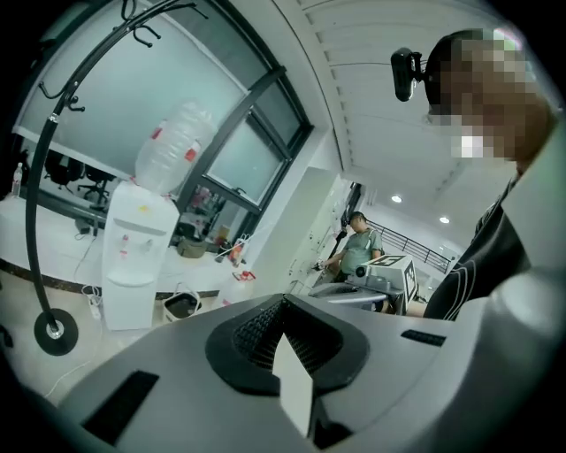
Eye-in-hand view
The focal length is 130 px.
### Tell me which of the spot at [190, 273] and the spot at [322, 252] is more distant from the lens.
The spot at [322, 252]

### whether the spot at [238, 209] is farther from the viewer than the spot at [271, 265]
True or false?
True

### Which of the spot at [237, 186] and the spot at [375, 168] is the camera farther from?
The spot at [375, 168]

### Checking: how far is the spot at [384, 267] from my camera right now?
~0.16 meters

